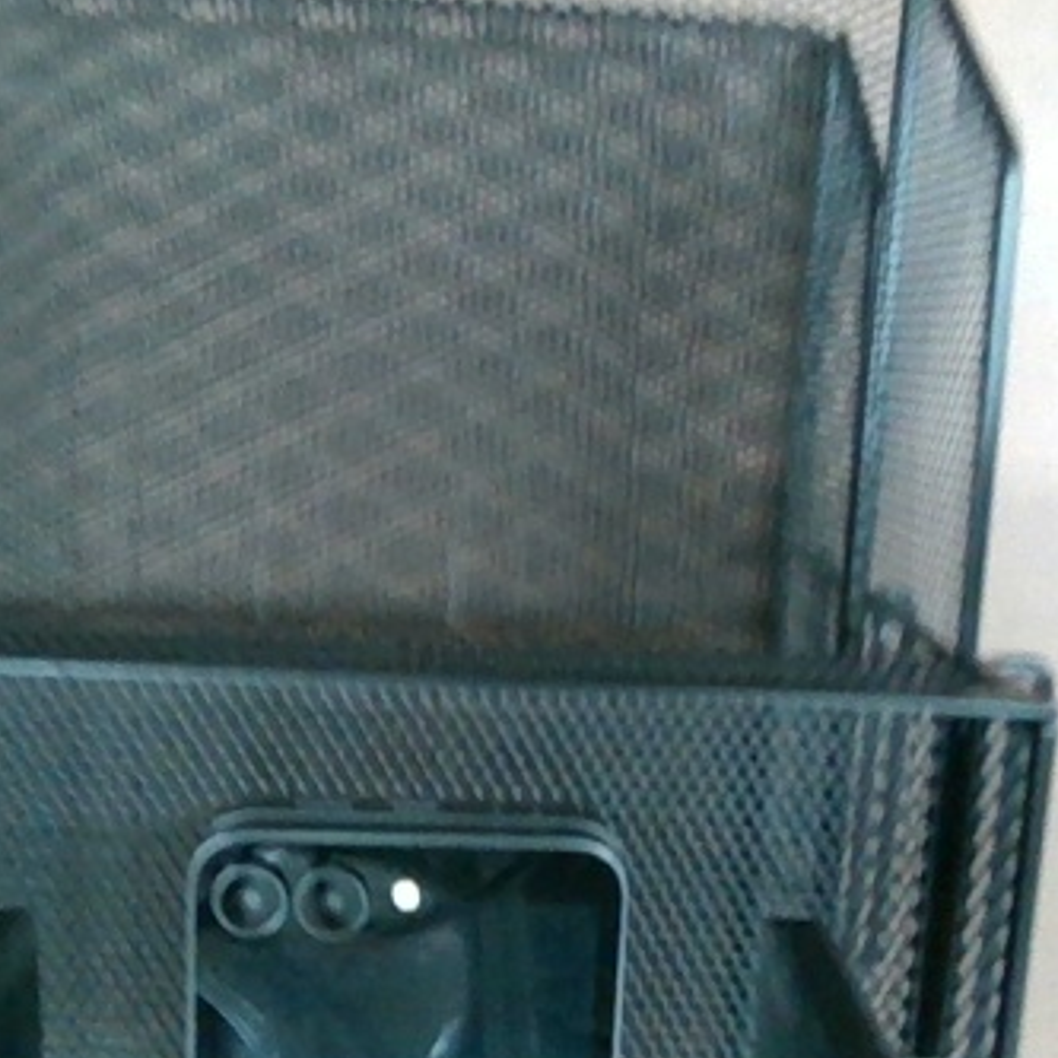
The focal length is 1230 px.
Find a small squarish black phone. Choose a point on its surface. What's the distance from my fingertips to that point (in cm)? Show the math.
Where the fingertips would meet: at (409, 948), depth ≈ 16.4 cm
Small squarish black phone: at (408, 973), depth ≈ 20.2 cm
Forward = object depth - fingertip depth = 20.2 - 16.4 = 3.8 cm
Right of the fingertips ≈ -0.3 cm
Down from the fingertips ≈ 1.8 cm
Distance = sqrt(forward^2 + right^2 + down^2) = sqrt(3.8^2 + (-0.3)^2 + 1.8^2) = 4.2 cm
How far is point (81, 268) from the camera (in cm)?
31.6
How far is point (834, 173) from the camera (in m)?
0.309
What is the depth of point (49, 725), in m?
0.203
